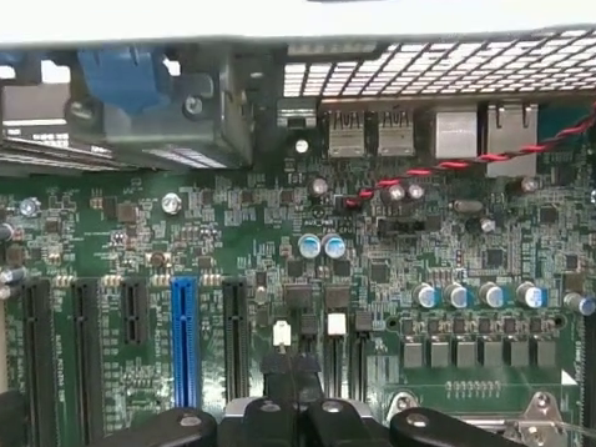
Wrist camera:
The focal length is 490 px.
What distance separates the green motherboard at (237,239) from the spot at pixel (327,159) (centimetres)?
Roughly 4.8 centimetres
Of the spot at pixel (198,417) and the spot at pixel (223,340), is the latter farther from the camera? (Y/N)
Y
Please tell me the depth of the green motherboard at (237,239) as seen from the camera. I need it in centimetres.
Roughly 19.8 centimetres
